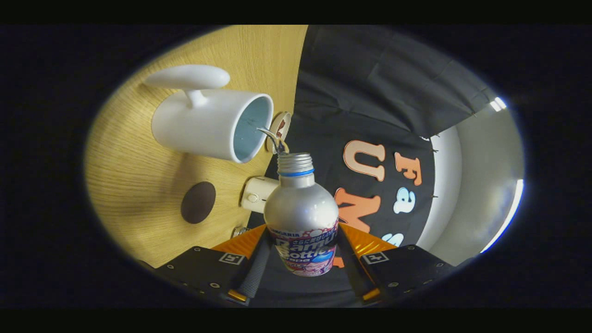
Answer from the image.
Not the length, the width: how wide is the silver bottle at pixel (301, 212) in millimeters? Roughly 58 mm
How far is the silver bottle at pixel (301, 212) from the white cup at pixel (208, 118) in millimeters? Roughly 95 mm
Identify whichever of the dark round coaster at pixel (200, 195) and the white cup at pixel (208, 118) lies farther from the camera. The dark round coaster
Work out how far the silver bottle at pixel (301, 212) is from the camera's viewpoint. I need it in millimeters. Roughly 102 mm
